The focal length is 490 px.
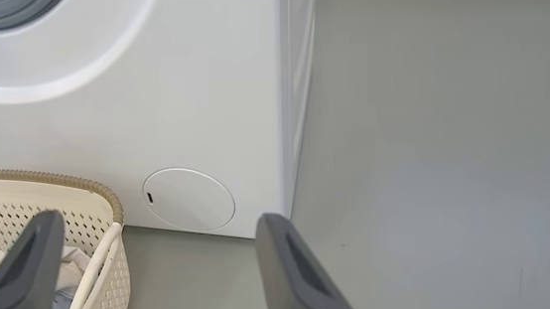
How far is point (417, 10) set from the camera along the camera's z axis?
983 millimetres

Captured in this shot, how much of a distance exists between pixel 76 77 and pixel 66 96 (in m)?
0.025

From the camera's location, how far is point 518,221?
59.5cm

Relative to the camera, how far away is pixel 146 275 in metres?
0.547

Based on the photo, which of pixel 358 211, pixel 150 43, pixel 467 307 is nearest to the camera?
pixel 150 43

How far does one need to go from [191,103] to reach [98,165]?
14.9 centimetres

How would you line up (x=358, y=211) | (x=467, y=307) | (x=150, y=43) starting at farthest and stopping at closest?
1. (x=358, y=211)
2. (x=467, y=307)
3. (x=150, y=43)

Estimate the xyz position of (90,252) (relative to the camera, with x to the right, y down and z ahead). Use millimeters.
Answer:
(-207, 114, 534)

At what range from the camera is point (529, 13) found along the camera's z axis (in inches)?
36.96

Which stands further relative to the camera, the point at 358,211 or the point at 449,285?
the point at 358,211

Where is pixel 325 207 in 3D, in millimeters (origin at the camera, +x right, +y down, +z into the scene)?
(56, 63, 619)

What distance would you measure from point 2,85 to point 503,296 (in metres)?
0.540

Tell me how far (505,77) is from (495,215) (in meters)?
0.280

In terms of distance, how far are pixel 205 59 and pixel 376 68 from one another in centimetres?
49.0

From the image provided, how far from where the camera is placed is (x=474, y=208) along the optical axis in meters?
0.610

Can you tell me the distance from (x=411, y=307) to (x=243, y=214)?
7.06 inches

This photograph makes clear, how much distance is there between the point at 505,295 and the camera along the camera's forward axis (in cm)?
52.5

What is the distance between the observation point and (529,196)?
62.2cm

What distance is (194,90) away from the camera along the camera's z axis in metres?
0.430

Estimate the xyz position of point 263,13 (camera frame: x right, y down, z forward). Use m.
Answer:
(-0.009, -0.105, 0.374)

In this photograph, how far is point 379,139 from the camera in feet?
2.321
